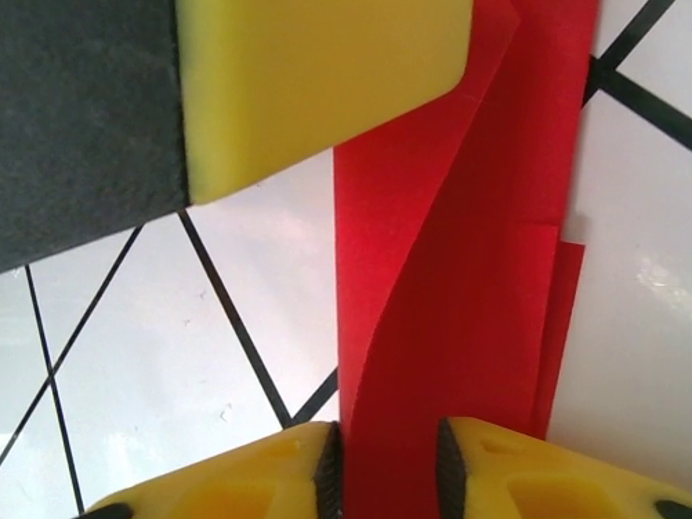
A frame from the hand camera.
Q1. I need to know: is the point at (171, 111) over 0.029 m from the camera? Yes or no?
A1. Yes.

Q2. Which is closest to the camera between the point at (647, 66) and the point at (330, 127)?
A2. point at (330, 127)

Q3. What depth would a depth sensor at the camera report for the red paper located at (489, 256) in meters? Number only.
A3. 0.095

